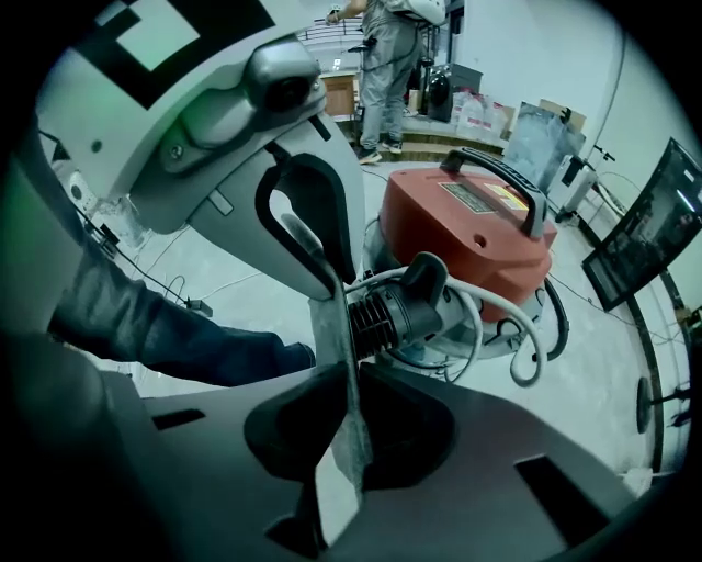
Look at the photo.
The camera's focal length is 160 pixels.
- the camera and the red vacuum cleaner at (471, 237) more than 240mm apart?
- nope
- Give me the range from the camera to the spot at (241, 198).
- Approximately 8.3cm.
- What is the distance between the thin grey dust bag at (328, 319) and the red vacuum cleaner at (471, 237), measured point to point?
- 12.5cm
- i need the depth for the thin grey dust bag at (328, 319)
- The thin grey dust bag at (328, 319) sits about 12.3cm away.
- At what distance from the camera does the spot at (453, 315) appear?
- The depth is 12.8cm.
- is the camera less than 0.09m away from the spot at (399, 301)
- nope
